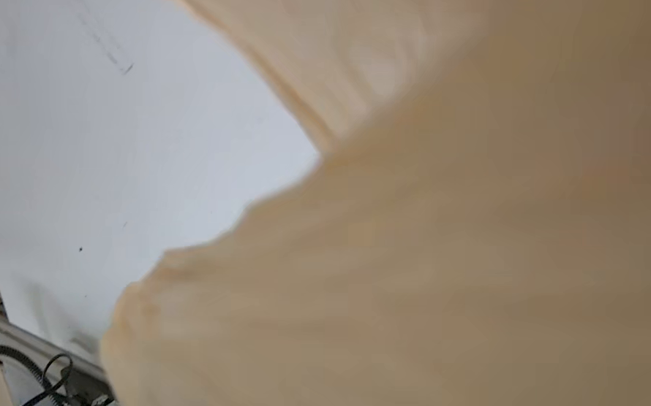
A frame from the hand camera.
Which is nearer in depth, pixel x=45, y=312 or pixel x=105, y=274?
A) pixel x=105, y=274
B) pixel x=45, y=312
A)
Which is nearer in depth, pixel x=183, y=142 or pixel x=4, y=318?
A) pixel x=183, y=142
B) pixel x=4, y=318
A)
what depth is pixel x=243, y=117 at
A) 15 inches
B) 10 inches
B)
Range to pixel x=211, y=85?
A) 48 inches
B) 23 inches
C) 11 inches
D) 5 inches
C)
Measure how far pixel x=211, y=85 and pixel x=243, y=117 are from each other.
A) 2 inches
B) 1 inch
B)
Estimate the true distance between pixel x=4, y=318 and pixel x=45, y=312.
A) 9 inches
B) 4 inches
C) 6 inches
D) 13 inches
C)
